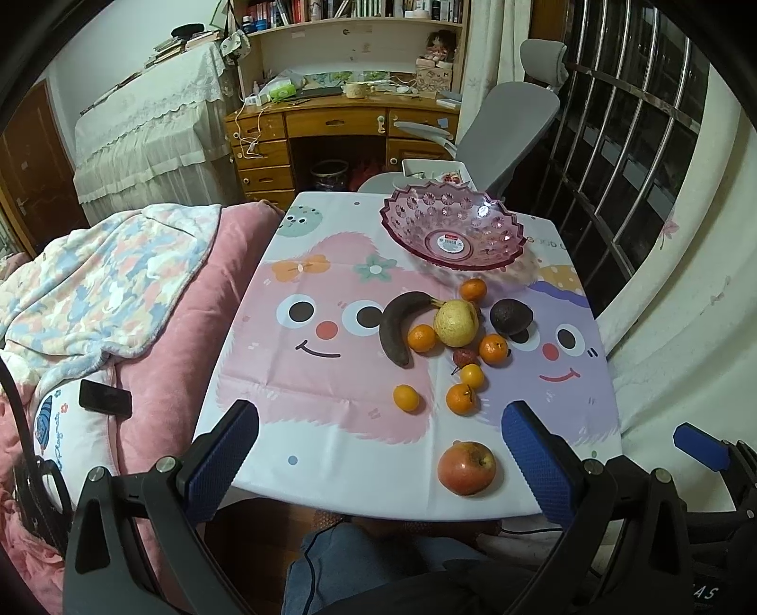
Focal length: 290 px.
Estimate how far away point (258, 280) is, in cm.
50.2
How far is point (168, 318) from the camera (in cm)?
60.1
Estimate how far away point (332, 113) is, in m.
1.08
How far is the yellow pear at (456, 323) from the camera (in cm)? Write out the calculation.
True size ≈ 6.6 cm
Edges: (455, 299), (457, 347)
Apparent size = √((457 − 455)² + (347 − 299)²) = 48 px
Depth = focal length × true size ÷ apparent size = 290 × 6.6 ÷ 48 = 39.9 cm
